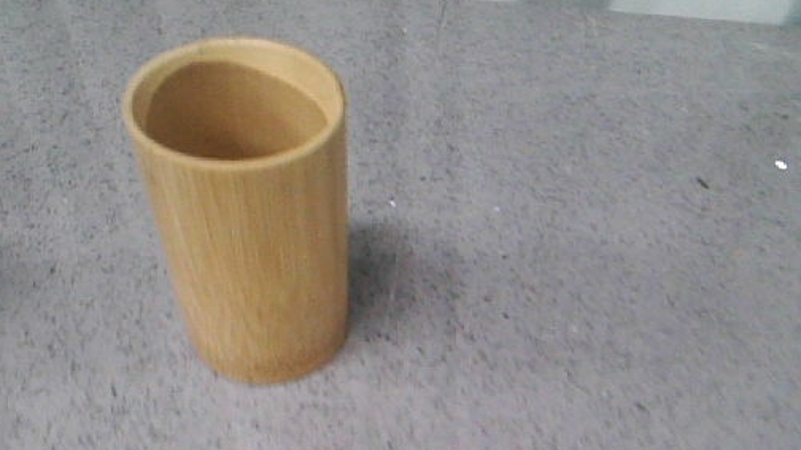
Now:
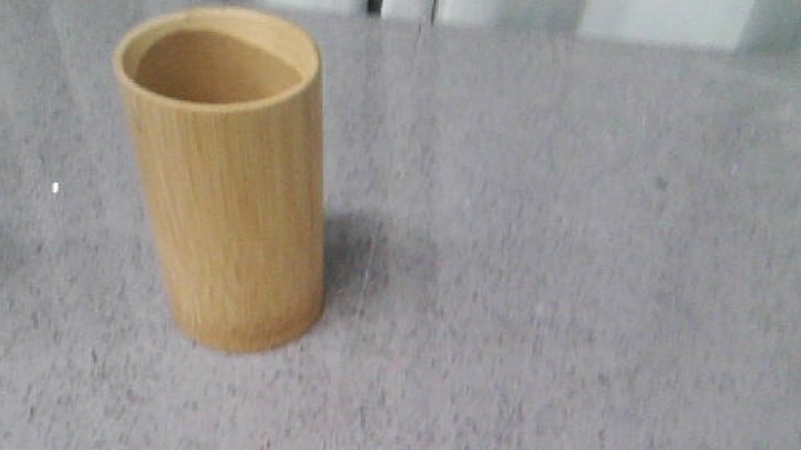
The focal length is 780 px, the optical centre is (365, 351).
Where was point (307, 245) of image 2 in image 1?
[331, 277]
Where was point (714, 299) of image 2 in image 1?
[758, 315]
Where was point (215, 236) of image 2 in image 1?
[235, 276]
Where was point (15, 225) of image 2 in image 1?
[29, 243]
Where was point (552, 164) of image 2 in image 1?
[585, 162]
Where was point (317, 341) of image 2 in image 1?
[342, 370]
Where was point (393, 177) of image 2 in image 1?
[418, 180]
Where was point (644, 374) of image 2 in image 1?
[684, 401]
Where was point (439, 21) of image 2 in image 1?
out of view
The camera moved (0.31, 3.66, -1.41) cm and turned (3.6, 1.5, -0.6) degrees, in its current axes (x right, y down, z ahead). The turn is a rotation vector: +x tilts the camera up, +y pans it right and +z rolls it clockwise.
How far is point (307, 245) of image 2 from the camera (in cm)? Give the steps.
In image 1: (331, 277)
Lens distortion: small
With the camera's turn undone = (331, 277) rotated by (-3.6, -1.5, 0.6) degrees = (311, 326)
Shift in y = 326 - 245 = 81 px
Pixels from centre = 326 - 351 = -25 px
Depth = (focal length * move down - pixels from centre * move ahead) / shift = (780 * 3.66 - (-25) * (-1.41)) / 81 = (2854.8 - 35.25) / 81 = 2819.55 / 81 = 34.8 cm
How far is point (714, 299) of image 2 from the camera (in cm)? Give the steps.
In image 1: (758, 315)
Lens distortion: small
With the camera's turn undone = (758, 315) rotated by (-3.6, -1.5, 0.6) degrees = (733, 368)
Shift in y = 368 - 299 = 69 px
Pixels from centre = 368 - 351 = 17 px
Depth = (focal length * move down - pixels from centre * move ahead) / shift = (780 * 3.66 - 17 * (-1.41)) / 69 = (2854.8 - (-23.97)) / 69 = 2878.77 / 69 = 41.7 cm
